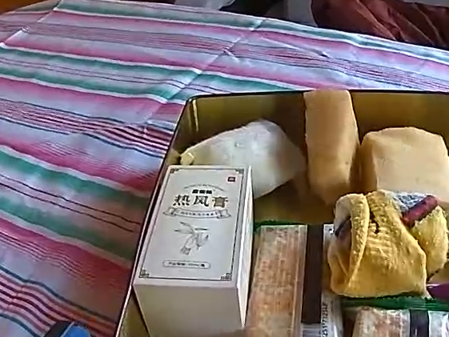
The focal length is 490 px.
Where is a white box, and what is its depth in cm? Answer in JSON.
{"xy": [194, 245], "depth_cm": 23.8}
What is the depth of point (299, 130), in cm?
36.7
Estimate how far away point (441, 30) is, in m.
0.627
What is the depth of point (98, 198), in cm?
34.5
